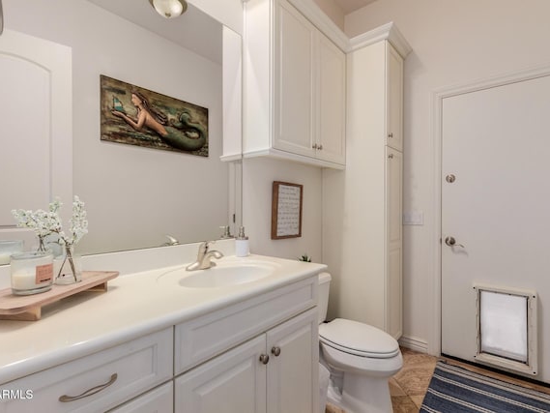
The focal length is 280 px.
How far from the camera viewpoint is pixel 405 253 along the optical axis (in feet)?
7.66

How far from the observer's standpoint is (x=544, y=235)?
1822mm

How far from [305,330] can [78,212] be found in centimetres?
102

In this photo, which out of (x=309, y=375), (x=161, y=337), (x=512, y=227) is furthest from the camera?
(x=512, y=227)

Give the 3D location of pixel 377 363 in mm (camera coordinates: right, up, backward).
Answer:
(529, -809, -1430)

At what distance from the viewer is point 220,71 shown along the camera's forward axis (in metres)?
1.58

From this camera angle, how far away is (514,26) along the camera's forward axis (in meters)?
1.93

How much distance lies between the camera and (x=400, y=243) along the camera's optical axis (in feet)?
7.49

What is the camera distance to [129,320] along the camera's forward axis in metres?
0.69

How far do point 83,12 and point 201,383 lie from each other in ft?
4.64

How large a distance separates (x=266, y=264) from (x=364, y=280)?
1049 mm

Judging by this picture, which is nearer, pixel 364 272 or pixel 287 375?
pixel 287 375

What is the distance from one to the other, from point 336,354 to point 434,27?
99.9 inches

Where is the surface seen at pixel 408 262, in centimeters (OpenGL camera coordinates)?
(112, -47, -232)

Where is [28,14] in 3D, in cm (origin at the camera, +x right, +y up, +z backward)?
(-85, 66, -95)

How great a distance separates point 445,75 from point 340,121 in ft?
2.97

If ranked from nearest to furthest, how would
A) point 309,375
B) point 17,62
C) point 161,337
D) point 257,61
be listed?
point 161,337 < point 17,62 < point 309,375 < point 257,61

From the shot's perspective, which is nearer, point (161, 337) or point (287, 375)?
point (161, 337)

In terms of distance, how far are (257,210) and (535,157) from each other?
1885 millimetres

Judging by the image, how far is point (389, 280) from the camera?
2.05 meters

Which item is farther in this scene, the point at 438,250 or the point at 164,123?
the point at 438,250

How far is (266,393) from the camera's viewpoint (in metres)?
1.02

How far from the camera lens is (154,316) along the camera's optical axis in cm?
71
